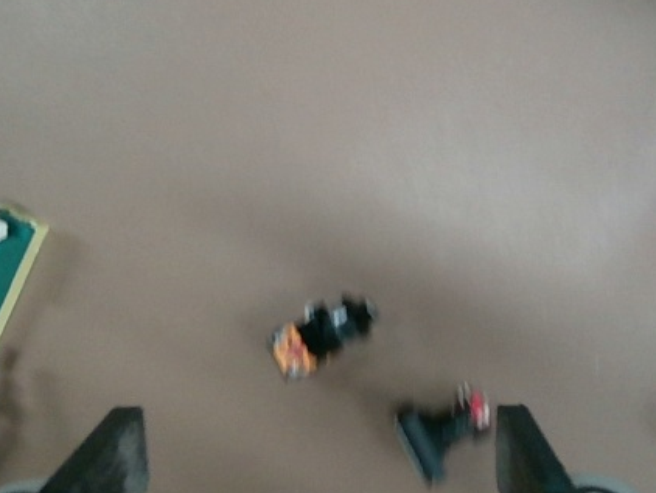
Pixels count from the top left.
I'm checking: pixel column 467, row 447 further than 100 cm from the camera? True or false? False
